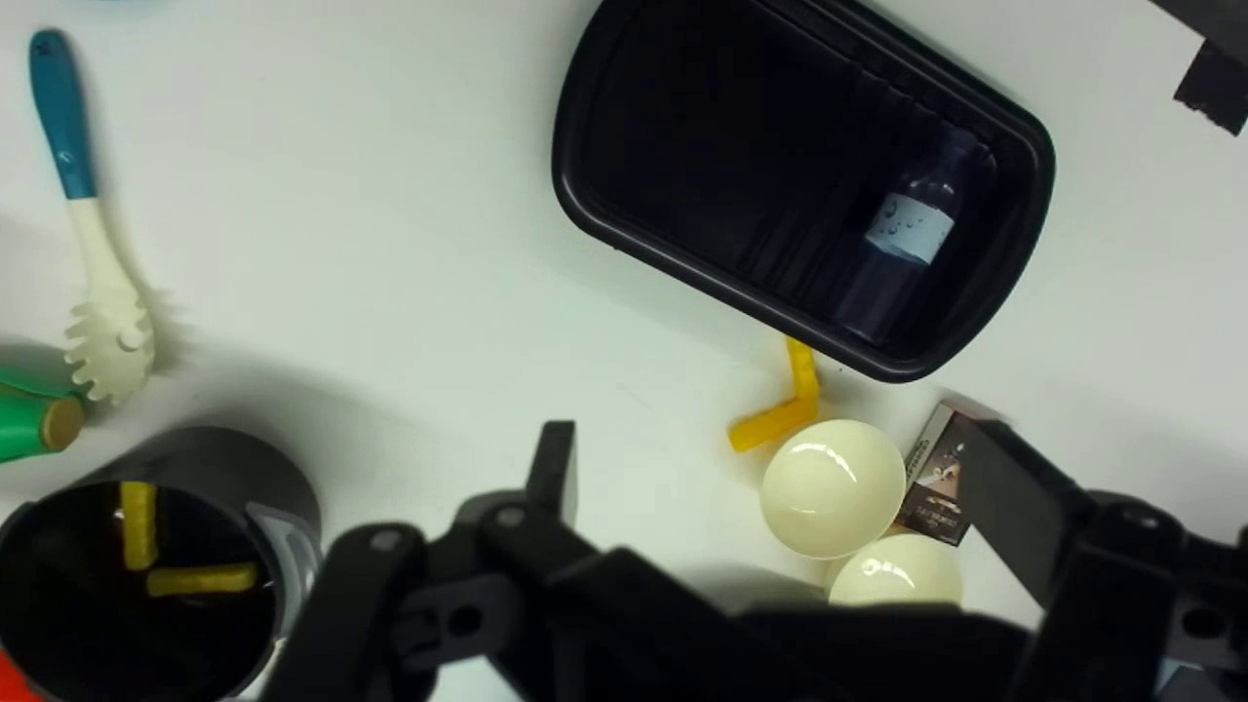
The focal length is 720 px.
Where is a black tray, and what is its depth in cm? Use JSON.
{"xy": [701, 136], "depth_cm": 36.7}
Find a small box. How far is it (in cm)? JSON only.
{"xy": [935, 492], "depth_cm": 41.3}
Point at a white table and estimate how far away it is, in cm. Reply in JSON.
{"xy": [390, 233], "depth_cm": 36.0}
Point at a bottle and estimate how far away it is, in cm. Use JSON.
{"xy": [910, 231], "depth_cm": 35.6}
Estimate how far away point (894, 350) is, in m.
0.386
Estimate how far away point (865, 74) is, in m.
0.367
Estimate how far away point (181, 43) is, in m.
0.329
